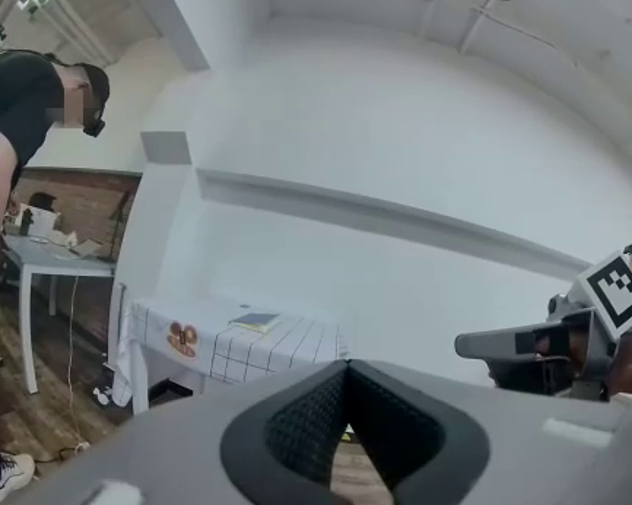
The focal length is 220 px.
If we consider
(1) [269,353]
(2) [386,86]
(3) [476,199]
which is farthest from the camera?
(2) [386,86]

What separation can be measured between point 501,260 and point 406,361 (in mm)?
878

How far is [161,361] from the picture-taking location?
1259 mm

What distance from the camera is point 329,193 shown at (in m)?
1.172

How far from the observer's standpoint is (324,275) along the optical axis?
121.5cm

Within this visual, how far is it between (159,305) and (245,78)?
1426mm

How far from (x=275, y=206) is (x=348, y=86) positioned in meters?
0.856

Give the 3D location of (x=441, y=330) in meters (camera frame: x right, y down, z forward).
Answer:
(0.722, 0.462, 1.107)

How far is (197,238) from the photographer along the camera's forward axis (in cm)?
132.0

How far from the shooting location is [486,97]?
41.31 inches

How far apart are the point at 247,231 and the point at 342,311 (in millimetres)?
714

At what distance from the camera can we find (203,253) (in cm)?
130.7

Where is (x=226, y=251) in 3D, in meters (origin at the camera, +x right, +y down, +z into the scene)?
(-0.529, -0.006, 1.290)

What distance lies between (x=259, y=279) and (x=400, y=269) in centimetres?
80.6

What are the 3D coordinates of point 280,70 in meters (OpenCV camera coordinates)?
(-0.265, -1.178, 1.215)

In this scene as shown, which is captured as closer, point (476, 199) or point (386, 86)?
point (476, 199)

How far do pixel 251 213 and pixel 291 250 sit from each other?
32.5 cm

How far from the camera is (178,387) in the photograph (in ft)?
4.099

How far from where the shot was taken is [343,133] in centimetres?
111.8

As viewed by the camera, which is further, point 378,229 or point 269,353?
point 378,229

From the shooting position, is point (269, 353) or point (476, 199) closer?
point (269, 353)

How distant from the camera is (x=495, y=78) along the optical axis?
41.55 inches

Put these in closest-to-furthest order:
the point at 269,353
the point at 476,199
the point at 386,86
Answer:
the point at 269,353
the point at 476,199
the point at 386,86
